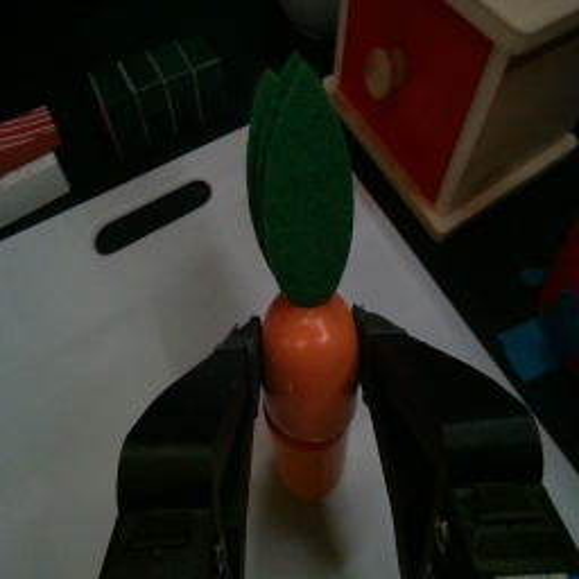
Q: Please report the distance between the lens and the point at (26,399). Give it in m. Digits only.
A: 0.198
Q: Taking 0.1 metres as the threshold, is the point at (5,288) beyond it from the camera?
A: yes
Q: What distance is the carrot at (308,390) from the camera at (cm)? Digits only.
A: 11.7
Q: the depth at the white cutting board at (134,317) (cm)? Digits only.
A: 22.2
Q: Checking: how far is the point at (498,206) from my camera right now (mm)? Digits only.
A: 274
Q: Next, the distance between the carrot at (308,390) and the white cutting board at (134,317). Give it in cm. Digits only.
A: 14.9
